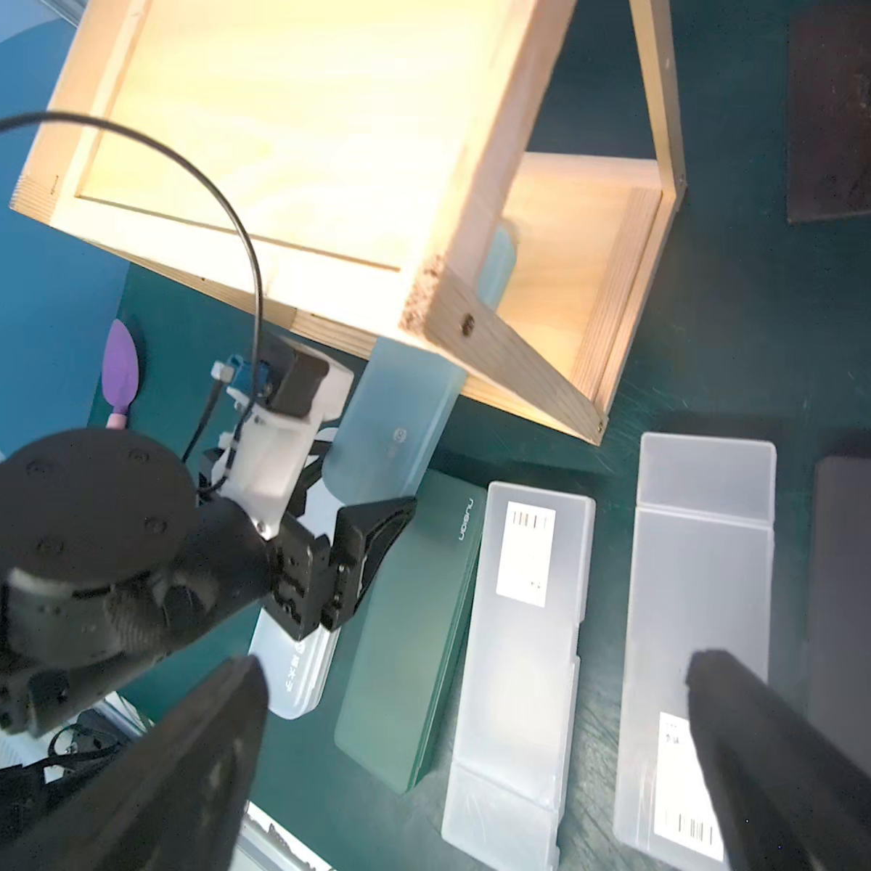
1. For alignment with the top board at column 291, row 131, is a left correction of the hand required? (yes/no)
Yes.
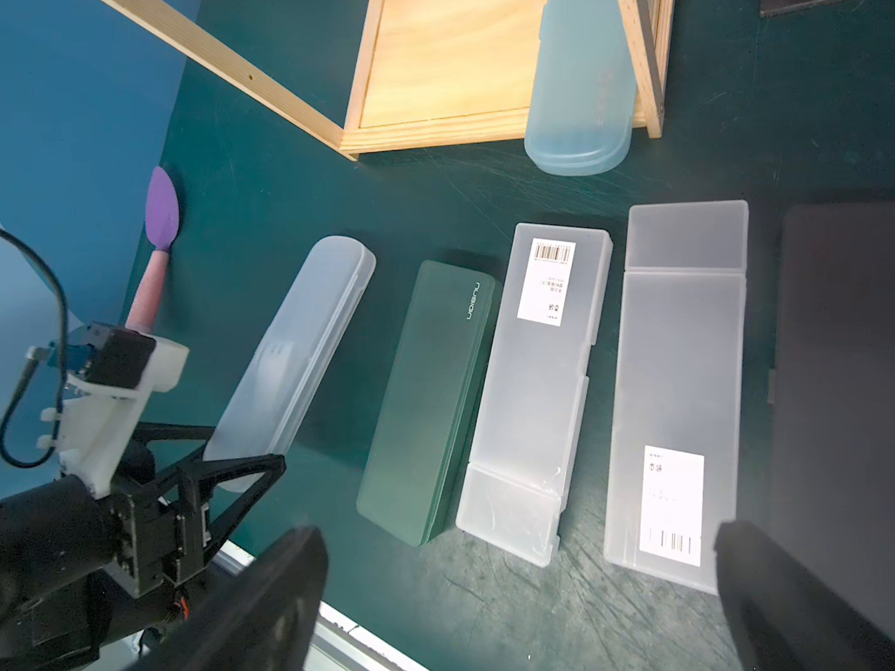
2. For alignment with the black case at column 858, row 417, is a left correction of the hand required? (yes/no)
No.
